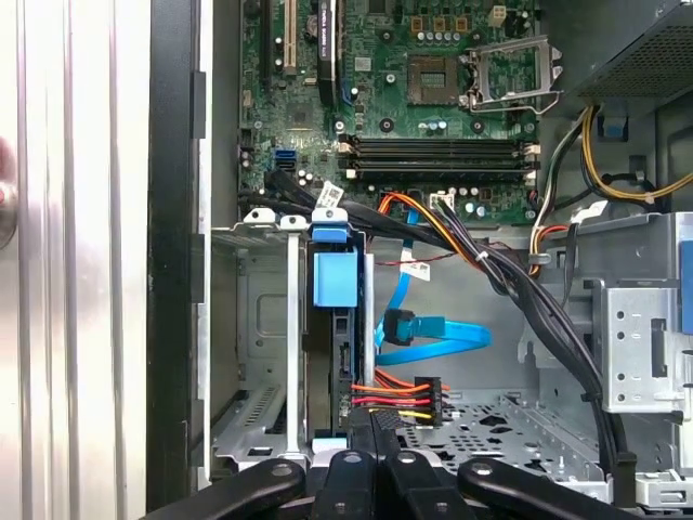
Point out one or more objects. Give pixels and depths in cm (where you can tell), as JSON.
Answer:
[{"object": "black plug", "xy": [417, 395], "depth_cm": 21.5}, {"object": "blue disk wire", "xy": [435, 351]}]

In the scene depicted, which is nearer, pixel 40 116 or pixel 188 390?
pixel 188 390

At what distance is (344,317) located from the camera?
0.214 meters

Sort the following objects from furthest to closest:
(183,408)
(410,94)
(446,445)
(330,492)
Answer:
(410,94)
(446,445)
(183,408)
(330,492)

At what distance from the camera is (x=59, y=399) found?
1.199 feet

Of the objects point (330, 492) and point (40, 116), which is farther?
point (40, 116)

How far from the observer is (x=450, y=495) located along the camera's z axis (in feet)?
0.300

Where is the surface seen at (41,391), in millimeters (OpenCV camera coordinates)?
(-260, 109, 365)

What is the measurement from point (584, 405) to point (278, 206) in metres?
0.251

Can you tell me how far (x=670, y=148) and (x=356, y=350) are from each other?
327 millimetres

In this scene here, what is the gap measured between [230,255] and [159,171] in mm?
144

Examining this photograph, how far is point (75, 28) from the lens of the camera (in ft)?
1.217

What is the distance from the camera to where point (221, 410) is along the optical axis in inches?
11.38

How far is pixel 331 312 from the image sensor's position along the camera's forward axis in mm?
214

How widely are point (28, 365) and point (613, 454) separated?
1.432ft

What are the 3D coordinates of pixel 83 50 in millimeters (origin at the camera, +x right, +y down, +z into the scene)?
(-227, -187, 371)

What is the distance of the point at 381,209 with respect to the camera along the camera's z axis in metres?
0.311

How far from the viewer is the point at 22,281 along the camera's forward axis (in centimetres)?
36.7
